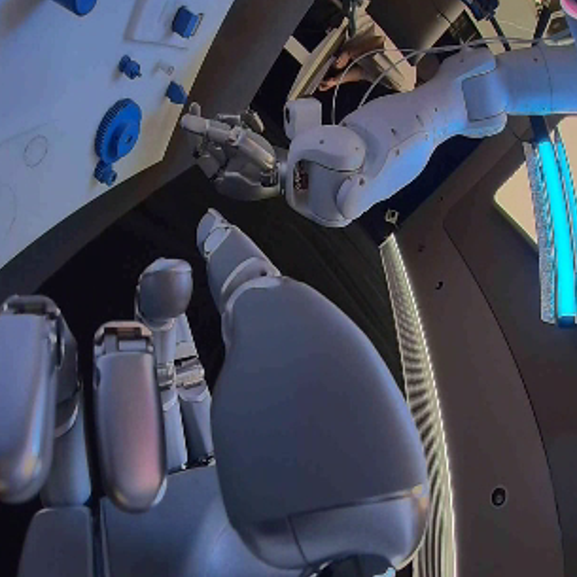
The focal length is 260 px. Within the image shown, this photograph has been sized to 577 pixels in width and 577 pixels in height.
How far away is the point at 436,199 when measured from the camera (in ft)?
9.274

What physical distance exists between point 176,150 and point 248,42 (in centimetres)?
20.9

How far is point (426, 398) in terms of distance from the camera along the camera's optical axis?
1.643m

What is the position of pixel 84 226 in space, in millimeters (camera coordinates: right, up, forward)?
(-261, 73, 260)

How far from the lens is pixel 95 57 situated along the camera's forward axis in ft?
0.423

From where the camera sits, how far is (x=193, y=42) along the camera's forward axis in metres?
0.237

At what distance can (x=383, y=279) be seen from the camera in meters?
2.661

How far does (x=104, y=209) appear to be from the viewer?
292mm

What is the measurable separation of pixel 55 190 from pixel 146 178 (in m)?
0.221

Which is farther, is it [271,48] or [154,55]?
[271,48]

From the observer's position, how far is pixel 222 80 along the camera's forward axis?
1.315ft

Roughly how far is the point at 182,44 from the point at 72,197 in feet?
0.585

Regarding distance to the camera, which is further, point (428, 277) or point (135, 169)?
point (428, 277)

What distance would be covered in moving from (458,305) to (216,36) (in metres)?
2.193

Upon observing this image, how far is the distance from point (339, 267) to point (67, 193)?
196.2 centimetres

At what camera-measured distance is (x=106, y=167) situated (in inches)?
8.43

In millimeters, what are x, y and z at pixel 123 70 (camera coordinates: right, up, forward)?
(-132, 158, 163)

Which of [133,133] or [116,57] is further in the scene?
[133,133]

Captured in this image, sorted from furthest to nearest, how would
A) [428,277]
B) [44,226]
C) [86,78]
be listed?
[428,277] → [44,226] → [86,78]

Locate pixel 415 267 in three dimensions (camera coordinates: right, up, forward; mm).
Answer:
(1309, 184, 2530)

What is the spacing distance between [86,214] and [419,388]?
2030 mm

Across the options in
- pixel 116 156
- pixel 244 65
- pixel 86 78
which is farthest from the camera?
pixel 244 65

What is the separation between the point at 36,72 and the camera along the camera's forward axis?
8.2 cm
